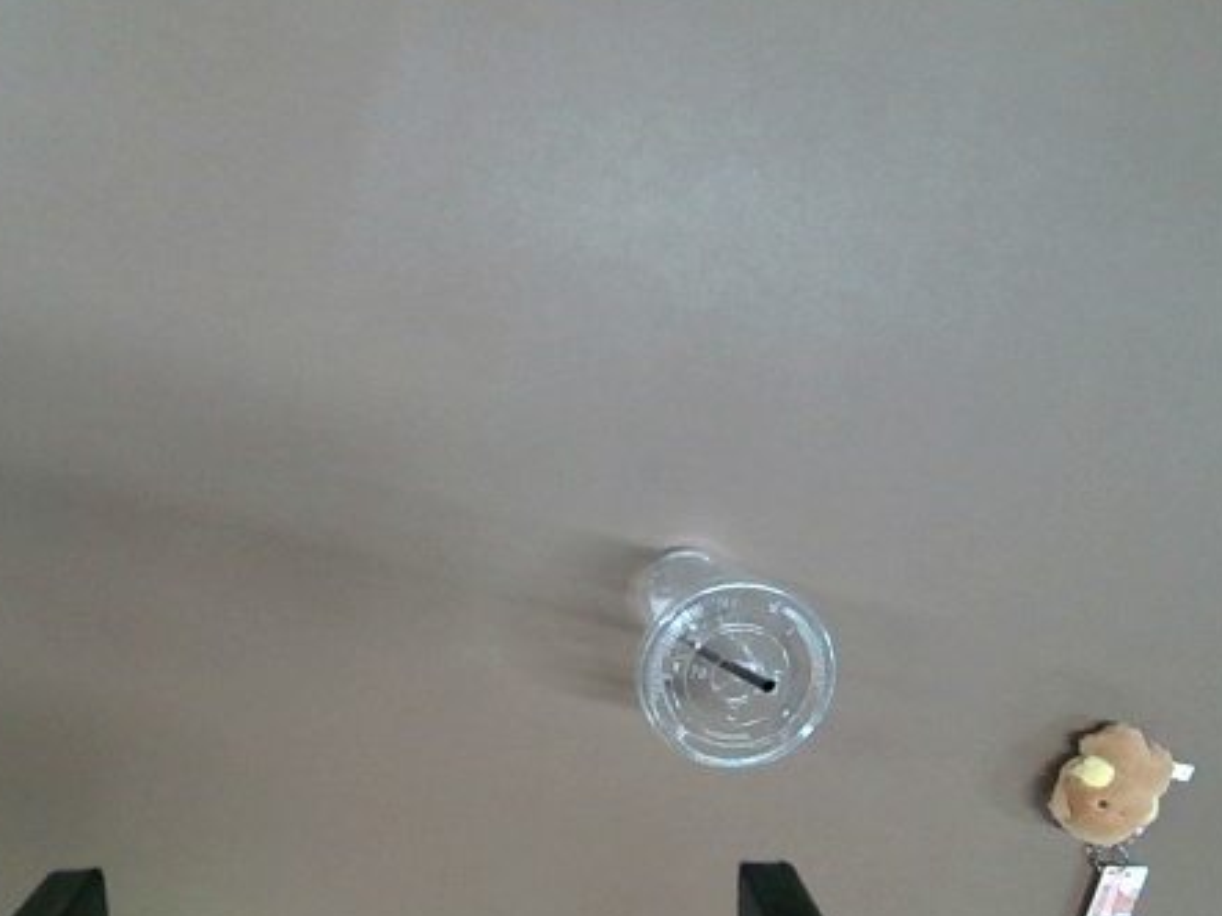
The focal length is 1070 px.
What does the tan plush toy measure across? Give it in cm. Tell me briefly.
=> I'd estimate 6.1 cm.
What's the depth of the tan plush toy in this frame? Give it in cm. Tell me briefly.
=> About 66.3 cm from the camera.
